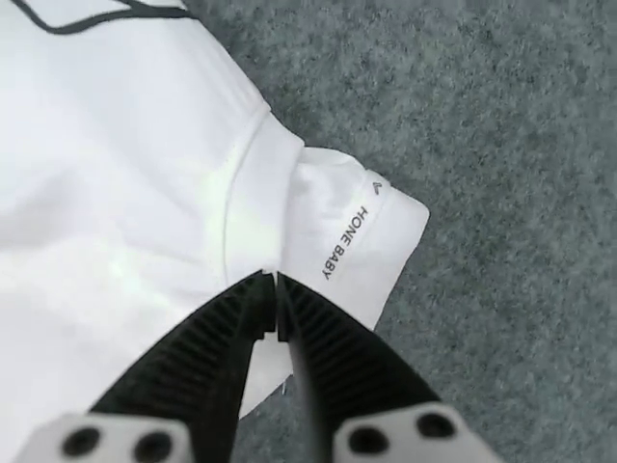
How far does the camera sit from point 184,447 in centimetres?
7.1

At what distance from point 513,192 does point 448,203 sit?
36 mm

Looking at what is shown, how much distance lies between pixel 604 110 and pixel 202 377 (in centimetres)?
24.2

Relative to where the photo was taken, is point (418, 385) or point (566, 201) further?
point (566, 201)

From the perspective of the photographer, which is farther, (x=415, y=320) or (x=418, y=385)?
(x=415, y=320)

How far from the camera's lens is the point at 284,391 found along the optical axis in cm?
20.1

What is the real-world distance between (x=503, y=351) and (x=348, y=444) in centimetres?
19.0

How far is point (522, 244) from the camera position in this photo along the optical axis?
0.227 m

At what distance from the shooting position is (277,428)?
0.667 feet

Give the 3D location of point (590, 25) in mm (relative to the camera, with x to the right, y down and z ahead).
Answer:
(144, -101, 219)

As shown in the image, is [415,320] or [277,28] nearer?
[277,28]

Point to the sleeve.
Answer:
[362,232]

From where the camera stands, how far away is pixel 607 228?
0.238 metres

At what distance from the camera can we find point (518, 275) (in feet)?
0.750

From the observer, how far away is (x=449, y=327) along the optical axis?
22.2 cm

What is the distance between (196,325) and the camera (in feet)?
0.348

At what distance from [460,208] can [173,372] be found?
0.167 m

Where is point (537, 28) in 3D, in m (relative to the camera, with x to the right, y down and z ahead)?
(0.113, -0.096, 0.213)
